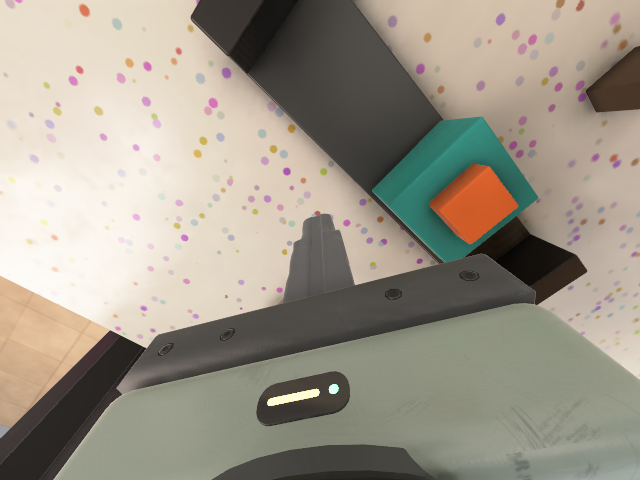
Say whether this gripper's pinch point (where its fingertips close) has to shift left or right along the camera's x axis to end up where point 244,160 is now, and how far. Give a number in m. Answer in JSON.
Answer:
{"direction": "left", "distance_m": 0.081}

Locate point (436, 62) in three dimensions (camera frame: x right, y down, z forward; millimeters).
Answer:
(110, -168, 227)

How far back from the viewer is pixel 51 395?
2.435 ft

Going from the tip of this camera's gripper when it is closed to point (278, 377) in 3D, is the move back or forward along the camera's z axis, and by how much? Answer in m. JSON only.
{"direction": "back", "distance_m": 0.132}

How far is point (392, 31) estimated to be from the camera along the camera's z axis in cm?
21.6

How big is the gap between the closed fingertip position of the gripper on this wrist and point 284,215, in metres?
0.107

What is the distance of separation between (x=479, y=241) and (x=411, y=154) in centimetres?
10.0

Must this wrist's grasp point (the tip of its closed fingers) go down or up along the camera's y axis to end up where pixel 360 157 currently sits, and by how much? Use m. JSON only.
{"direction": "up", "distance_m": 0.076}

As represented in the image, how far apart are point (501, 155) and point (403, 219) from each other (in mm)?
85

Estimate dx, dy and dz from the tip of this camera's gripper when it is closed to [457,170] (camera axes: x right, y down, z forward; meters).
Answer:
(0.106, -0.046, 0.001)

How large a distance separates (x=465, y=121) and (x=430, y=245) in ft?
0.332

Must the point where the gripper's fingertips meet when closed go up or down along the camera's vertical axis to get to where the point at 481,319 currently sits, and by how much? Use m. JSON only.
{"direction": "down", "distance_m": 0.025}

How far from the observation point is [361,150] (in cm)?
24.1

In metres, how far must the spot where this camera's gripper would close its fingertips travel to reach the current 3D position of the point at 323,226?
0.029

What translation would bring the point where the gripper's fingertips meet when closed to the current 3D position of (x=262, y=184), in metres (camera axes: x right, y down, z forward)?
(-0.064, -0.054, 0.080)

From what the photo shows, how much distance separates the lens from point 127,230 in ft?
0.922

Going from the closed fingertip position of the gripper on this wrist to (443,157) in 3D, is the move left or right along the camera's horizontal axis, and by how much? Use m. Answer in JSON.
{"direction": "right", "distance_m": 0.093}

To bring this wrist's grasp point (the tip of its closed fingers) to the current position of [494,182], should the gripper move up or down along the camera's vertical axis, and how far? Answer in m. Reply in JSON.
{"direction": "up", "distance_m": 0.033}

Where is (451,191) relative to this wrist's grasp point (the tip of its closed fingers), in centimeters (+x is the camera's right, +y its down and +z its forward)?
(10.0, -2.9, -0.3)

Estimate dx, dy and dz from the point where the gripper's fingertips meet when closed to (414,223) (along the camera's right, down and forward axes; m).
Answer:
(0.080, -0.006, 0.017)
